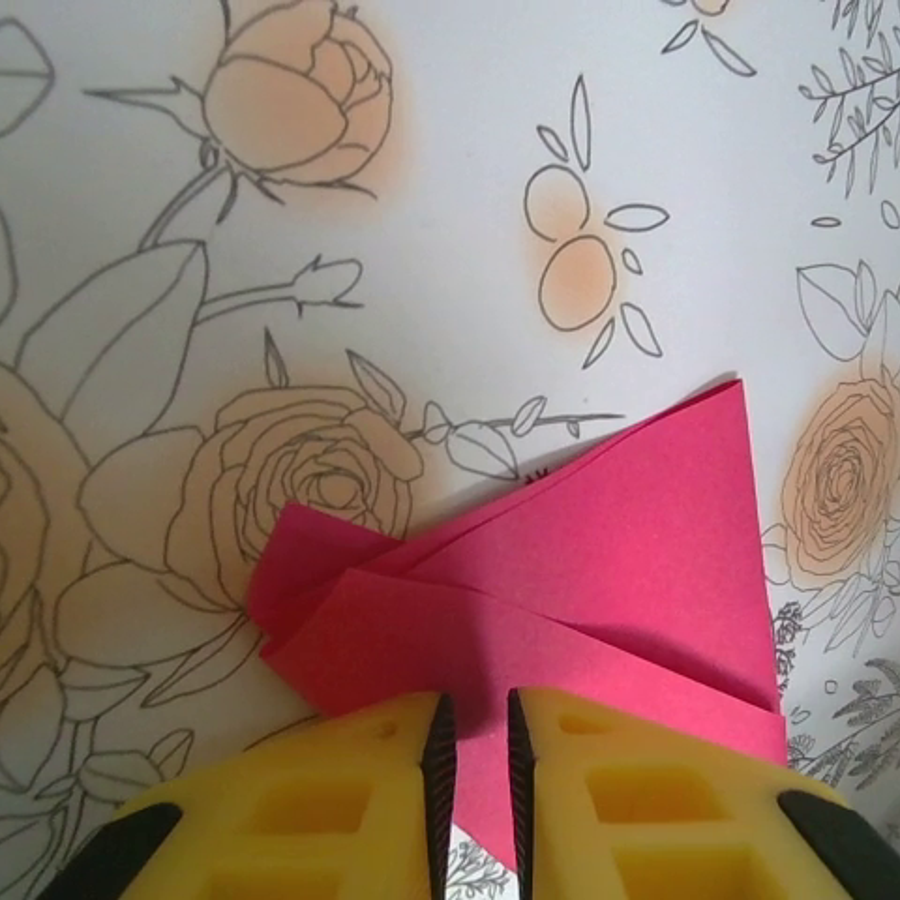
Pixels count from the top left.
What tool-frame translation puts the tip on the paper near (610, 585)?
right: 1.9 cm; up: 0.8 cm; forward: 1.7 cm
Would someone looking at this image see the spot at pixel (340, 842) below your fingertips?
yes
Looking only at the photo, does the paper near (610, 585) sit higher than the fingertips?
yes
